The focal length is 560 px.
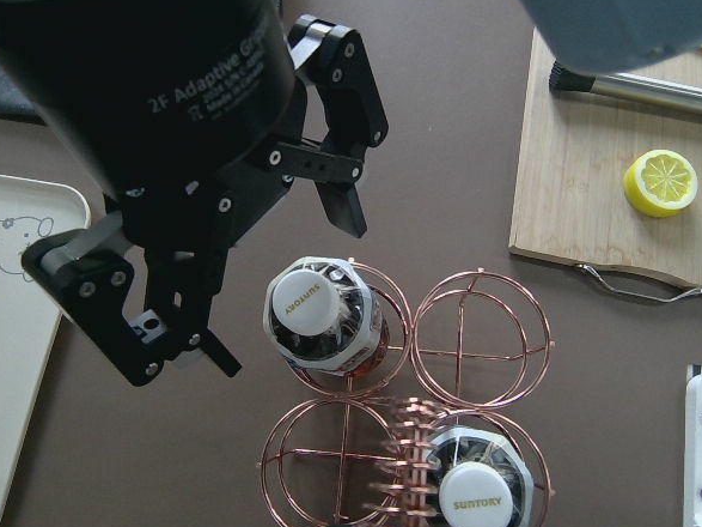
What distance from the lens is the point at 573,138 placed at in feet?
1.739

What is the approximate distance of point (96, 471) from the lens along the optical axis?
44.0 cm

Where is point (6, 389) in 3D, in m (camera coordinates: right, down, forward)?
(-0.280, 0.103, 0.452)

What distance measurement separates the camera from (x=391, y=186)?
0.522 metres

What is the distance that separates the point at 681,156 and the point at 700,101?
2.14 inches

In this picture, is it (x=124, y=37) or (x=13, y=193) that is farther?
(x=13, y=193)

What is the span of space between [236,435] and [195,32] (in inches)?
14.92

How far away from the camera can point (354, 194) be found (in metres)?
0.254

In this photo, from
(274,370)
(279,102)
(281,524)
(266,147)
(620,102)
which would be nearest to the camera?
(279,102)

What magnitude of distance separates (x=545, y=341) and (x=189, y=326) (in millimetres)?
359

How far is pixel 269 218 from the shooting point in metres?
0.507

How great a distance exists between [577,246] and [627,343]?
95mm

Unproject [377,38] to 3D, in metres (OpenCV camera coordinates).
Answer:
(0.027, -0.230, 0.568)

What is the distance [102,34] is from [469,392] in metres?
0.413

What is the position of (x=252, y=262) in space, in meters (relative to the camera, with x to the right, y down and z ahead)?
(-0.087, -0.001, 0.495)

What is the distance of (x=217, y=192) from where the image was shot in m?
0.178

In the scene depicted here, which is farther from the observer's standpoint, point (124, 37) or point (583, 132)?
point (583, 132)

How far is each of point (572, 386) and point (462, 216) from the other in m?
0.176

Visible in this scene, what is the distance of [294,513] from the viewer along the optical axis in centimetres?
43.8

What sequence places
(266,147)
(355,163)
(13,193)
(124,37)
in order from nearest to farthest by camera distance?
(124,37) → (266,147) → (355,163) → (13,193)

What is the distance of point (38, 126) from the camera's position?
0.523 metres

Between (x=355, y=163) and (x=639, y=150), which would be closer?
(x=355, y=163)

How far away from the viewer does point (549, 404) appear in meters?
0.471
